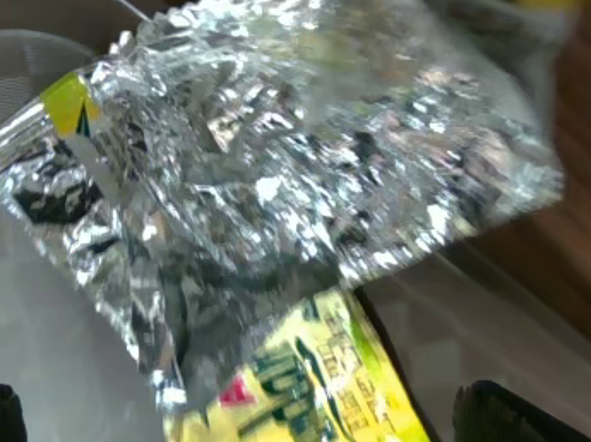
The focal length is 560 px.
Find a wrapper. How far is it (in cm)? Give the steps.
Pixel: (293, 137)
Edge pixels: (72, 274), (471, 39)
Span in the image = √((471 - 72)² + (274 - 39)²) = 463 px
Actual span ≈ 7.2 cm
Depth = focal length × actual span / span in the image = 560 × 7.2 / 463 = 8.7 cm
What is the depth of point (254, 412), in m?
0.126
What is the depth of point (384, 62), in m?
0.079
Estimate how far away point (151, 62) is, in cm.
9.0
